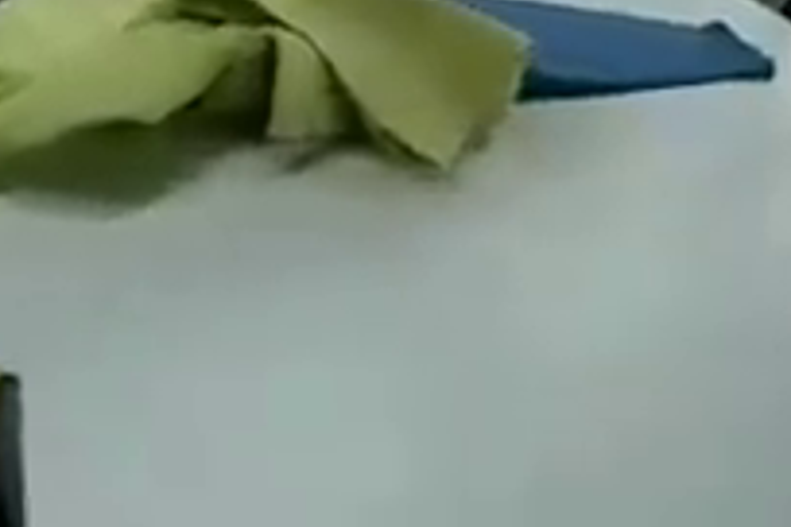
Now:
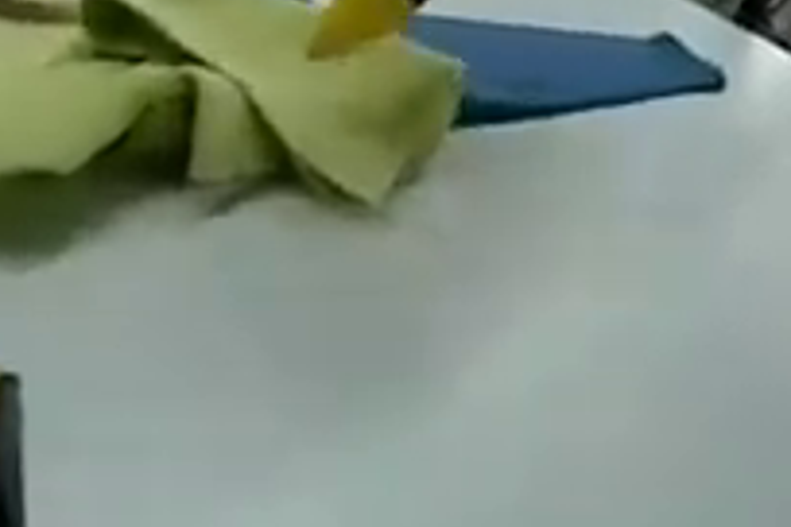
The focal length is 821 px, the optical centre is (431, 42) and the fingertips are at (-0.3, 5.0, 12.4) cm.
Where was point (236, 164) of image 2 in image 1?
[311, 123]
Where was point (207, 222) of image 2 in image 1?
[283, 179]
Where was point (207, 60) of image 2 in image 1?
[286, 21]
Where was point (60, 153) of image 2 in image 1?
[144, 105]
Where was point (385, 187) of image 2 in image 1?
[453, 151]
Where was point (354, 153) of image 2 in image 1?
[424, 117]
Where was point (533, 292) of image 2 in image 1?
[592, 259]
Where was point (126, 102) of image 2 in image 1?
[207, 61]
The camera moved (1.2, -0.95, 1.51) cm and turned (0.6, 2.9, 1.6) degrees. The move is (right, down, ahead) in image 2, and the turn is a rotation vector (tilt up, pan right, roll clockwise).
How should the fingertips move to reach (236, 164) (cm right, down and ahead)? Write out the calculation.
In image 1: (311, 123)
Lens distortion: too large to triangulate
Estimated depth ≈ 32.0 cm
Right of the camera ≈ -7.8 cm
Down from the camera ≈ 4.9 cm
From the fingertips = (right, down, depth) − fingertips = (-7.8, 4.9, 32.0) − (-0.3, 5.0, 12.4) = (-7.5, -0.1, 19.6) cm
Is that point where the fingertips would close? no
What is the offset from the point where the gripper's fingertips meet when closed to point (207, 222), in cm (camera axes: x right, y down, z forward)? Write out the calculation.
In image 1: (283, 179)
Lens distortion: too large to triangulate
Estimated depth ≈ 30.4 cm
Right of the camera ≈ -8.7 cm
Down from the camera ≈ 7.0 cm
From the fingertips = (right, down, depth) − fingertips = (-8.7, 7.0, 30.4) − (-0.3, 5.0, 12.4) = (-8.4, 2.0, 18.0) cm
Is that point where the fingertips would close? no
